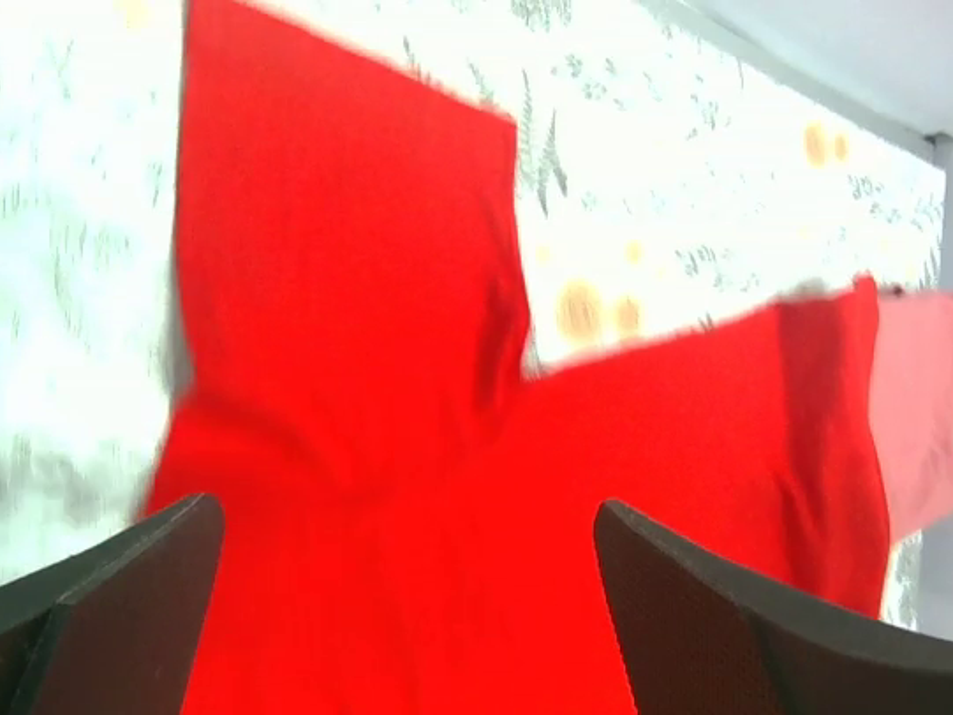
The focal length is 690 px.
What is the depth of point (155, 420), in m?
0.26
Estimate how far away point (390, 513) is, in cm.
31.0
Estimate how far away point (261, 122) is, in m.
0.27
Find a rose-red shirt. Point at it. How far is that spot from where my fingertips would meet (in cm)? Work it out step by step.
Where the fingertips would meet: pixel (402, 512), depth ~ 14.9 cm
Rose-red shirt: pixel (925, 425), depth ~ 58.8 cm
Ahead = object depth - fingertip depth = 58.8 - 14.9 = 43.9 cm
Right of the fingertips ~ 44.7 cm
Down from the fingertips ~ -2.1 cm
Total distance = sqrt(ahead**2 + right**2 + down**2) = sqrt(43.9**2 + 44.7**2 + (-2.1)**2) = 62.7 cm
